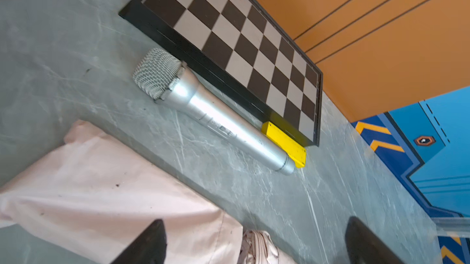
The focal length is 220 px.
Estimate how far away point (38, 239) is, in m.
0.153
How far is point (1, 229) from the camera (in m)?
0.143
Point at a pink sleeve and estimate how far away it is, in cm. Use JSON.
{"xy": [106, 202], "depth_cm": 16.7}
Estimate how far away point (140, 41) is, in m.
0.246
